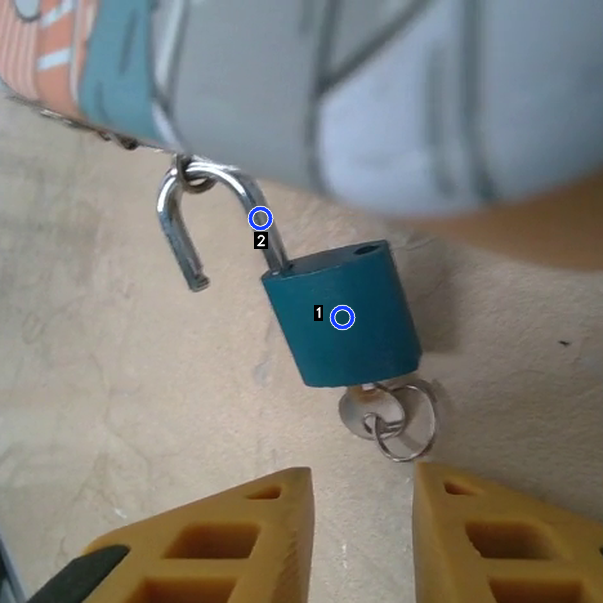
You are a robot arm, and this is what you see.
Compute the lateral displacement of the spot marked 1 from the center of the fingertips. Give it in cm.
Left by 0.5 cm.
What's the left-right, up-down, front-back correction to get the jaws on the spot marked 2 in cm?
Left by 2.1 cm, up by 4.7 cm, forward by 2.2 cm.
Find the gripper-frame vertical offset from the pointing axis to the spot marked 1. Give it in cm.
Up by 3.3 cm.
